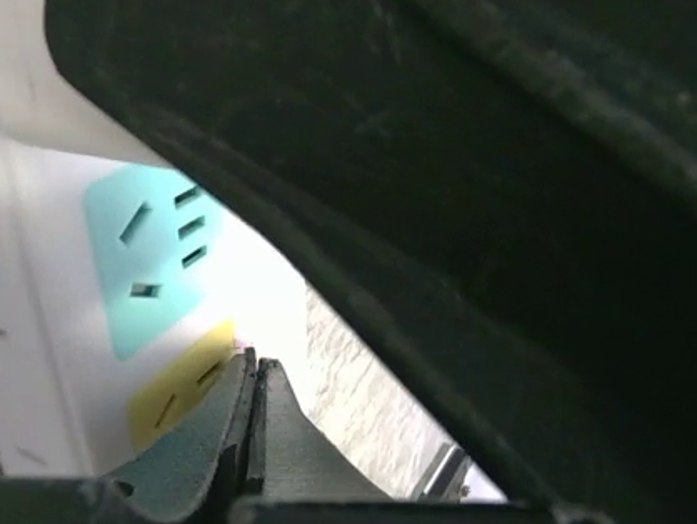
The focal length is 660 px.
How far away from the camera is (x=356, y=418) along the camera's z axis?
32.1 centimetres

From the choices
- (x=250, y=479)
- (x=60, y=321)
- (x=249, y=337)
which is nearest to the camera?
(x=250, y=479)

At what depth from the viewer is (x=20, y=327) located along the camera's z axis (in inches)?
4.05

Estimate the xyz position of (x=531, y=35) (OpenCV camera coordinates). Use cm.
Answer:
(1.1, -1.3, 4.0)

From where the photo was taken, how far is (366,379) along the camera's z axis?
0.32 metres

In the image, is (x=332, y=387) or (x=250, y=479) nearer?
(x=250, y=479)

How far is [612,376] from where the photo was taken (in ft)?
0.16

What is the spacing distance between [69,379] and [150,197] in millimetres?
35

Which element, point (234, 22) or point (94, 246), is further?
point (94, 246)

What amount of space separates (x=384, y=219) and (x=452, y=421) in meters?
0.02

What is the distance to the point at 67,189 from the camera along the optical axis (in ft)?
0.32

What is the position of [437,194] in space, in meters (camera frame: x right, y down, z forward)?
(0.006, -0.005, 0.047)

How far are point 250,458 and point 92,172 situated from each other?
0.169ft

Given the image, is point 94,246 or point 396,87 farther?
point 94,246

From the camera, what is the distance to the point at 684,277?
0.140ft

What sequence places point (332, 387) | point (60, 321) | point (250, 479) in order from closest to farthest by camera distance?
1. point (250, 479)
2. point (60, 321)
3. point (332, 387)

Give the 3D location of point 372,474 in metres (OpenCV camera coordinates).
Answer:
(0.013, 0.121, 0.369)

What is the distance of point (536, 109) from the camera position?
42 millimetres

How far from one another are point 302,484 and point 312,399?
0.19 m

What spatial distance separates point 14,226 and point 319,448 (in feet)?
0.18

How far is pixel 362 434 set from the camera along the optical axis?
1.103 feet

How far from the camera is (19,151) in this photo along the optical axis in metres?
0.09
